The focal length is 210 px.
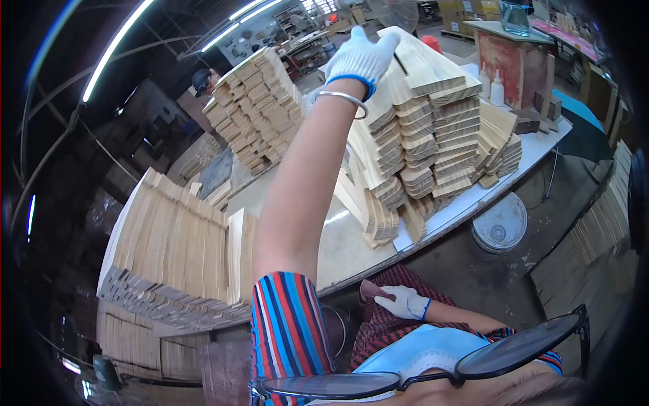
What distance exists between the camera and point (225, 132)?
76.6cm

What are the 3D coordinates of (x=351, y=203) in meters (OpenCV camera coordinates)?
(0.064, 0.003, 0.572)

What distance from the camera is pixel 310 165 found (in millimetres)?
206

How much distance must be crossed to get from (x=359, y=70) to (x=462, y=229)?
3.694 feet

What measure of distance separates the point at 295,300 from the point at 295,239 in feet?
0.202

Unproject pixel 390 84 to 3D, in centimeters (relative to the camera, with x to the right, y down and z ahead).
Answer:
(10.1, -19.1, 29.0)

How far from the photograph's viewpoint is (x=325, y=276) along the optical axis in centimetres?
53.2

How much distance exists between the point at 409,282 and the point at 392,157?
37.2 cm

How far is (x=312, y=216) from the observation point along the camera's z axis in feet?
0.699

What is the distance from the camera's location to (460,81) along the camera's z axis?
0.637 ft

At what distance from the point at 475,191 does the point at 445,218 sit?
0.377 feet

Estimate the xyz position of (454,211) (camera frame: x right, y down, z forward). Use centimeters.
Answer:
(31.6, 2.3, 45.3)

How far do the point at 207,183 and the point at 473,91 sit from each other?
142.0cm

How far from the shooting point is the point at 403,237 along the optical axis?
19.09 inches

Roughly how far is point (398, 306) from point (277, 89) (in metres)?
0.819

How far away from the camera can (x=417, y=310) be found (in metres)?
0.378

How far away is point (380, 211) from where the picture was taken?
46.3cm

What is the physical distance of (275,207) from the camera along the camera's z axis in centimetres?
20.2
